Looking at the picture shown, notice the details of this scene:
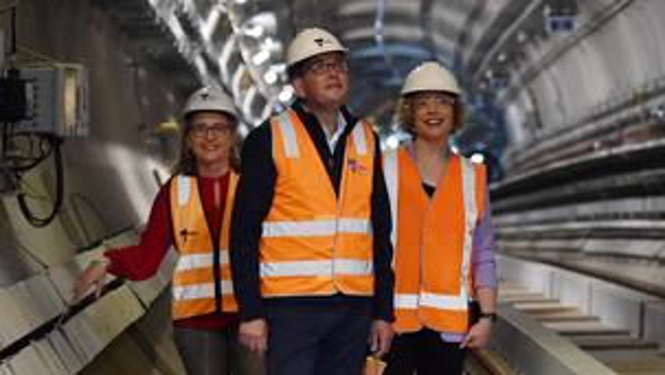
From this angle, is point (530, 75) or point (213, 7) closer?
point (213, 7)

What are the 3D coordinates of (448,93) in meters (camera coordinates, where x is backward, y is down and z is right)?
(-7.67, -0.37, 0.45)

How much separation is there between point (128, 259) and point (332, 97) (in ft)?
4.39

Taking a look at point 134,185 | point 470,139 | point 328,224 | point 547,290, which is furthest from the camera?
point 470,139

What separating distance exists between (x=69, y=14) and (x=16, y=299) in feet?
24.8

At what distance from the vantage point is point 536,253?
3356cm

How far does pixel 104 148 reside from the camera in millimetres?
16241

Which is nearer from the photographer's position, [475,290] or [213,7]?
[475,290]

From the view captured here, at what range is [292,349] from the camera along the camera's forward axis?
23.5 ft

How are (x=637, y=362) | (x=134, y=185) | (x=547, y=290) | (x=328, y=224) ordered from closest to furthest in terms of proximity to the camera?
(x=328, y=224)
(x=637, y=362)
(x=134, y=185)
(x=547, y=290)

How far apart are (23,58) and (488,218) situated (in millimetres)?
4515

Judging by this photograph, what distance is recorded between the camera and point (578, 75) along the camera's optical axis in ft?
123

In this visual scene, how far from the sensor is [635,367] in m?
12.6

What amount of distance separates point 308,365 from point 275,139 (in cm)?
83

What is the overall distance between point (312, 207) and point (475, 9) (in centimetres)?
3298

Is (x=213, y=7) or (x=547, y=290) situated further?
(x=213, y=7)

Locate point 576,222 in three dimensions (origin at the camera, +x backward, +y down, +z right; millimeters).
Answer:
(-31313, 554, 3873)

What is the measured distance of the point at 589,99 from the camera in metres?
37.2

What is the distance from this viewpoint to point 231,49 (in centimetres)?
3190

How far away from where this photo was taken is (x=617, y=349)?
13862 mm

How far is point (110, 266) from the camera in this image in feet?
26.7

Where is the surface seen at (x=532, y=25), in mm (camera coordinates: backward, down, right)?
(-35931, -2957, 3629)

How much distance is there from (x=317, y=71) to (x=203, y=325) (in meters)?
1.22
